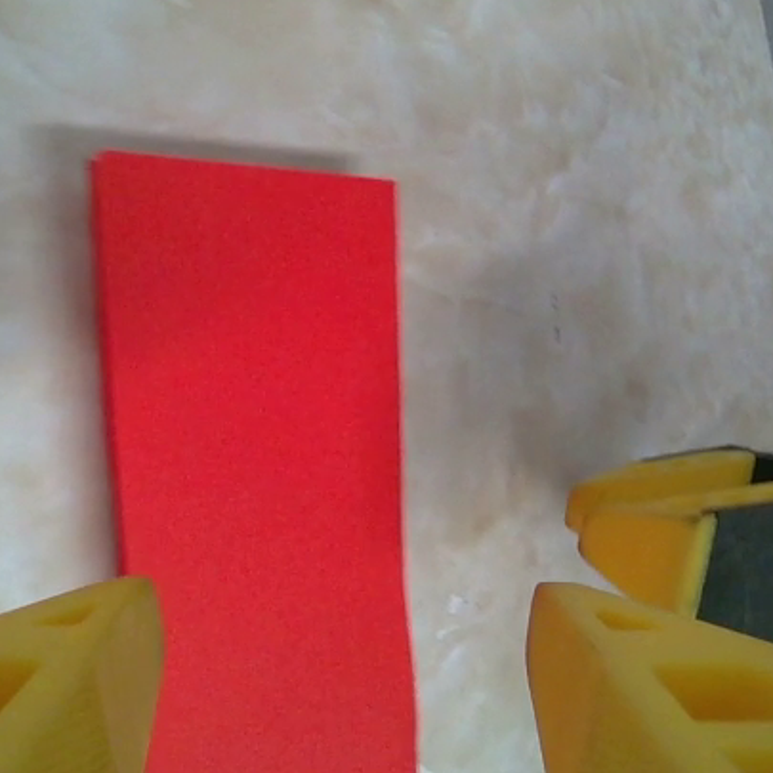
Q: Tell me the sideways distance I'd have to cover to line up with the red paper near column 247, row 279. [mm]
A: 27 mm to the left
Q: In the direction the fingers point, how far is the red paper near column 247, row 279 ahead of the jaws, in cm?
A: 12.6 cm
